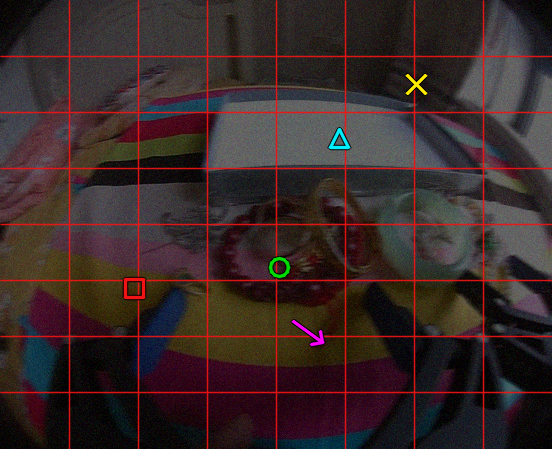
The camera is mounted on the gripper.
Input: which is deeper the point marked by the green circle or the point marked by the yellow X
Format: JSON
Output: {"answer": "point marked by the yellow X"}
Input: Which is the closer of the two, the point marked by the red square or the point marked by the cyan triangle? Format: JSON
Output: {"answer": "point marked by the red square"}
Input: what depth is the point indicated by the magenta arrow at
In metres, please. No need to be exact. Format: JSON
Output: {"answer_m": 0.10}
